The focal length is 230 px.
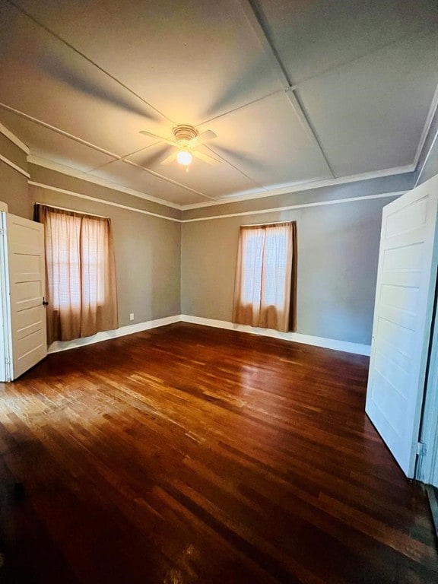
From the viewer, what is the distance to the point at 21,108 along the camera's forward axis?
7.22ft

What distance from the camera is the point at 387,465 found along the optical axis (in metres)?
1.65

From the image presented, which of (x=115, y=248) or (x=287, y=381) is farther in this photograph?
(x=115, y=248)

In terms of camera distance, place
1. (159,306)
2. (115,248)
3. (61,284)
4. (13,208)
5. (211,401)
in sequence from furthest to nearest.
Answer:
(159,306) > (115,248) > (61,284) > (13,208) > (211,401)

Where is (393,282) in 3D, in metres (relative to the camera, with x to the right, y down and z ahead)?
(1.44, -0.08, 1.87)

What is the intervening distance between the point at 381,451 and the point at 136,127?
12.4 feet

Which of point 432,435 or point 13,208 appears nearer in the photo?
point 432,435

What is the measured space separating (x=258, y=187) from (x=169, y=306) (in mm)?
3331

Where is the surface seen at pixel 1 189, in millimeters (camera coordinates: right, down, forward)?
(-2501, -1178, 2617)

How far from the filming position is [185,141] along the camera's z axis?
250cm

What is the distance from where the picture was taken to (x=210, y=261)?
5402 millimetres

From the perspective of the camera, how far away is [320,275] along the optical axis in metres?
4.07

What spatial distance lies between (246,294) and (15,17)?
423 centimetres

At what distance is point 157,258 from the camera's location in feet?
17.0

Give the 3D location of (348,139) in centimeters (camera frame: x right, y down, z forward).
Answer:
(150, -177, 263)

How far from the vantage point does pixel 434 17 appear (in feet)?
4.35

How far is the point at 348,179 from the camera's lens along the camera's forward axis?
3.71 metres

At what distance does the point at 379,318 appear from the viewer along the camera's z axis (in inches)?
82.7

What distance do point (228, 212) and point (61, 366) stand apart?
4.14m

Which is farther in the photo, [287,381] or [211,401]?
[287,381]

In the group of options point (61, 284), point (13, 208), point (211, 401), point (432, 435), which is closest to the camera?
point (432, 435)

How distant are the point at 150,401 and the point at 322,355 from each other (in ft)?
9.03

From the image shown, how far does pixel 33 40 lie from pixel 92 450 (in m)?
2.92
